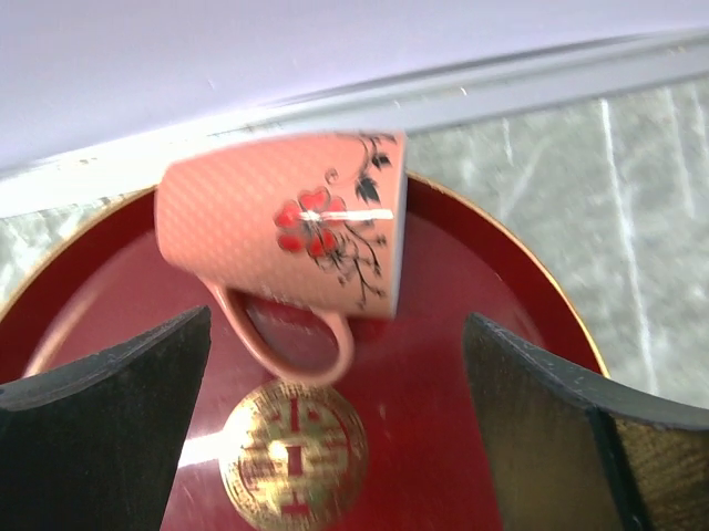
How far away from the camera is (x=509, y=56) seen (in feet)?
0.942

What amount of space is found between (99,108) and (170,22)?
0.068 m

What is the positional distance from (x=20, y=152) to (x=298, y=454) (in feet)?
0.765

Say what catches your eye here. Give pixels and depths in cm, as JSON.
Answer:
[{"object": "red plate", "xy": [465, 300], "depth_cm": 23.1}, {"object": "terracotta-pink cup", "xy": [283, 221], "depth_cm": 16.1}]

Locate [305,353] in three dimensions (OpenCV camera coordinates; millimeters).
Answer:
(-24, 43, 221)

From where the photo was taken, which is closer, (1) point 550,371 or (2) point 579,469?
(2) point 579,469

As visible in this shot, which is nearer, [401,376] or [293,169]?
[293,169]

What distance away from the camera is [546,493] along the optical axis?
0.083 m

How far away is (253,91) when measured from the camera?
0.855 ft

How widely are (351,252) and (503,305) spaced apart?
4.30 inches

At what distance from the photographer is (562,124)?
0.271 meters

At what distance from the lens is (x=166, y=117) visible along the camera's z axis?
260mm

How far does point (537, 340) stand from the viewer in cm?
22.3

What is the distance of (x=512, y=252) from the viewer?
0.721ft

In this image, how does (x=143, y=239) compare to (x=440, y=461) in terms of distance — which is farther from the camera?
(x=143, y=239)

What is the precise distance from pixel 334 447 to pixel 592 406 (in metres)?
0.160

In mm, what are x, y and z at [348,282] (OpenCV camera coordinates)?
(-2, 5, 166)

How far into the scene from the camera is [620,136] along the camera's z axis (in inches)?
10.60
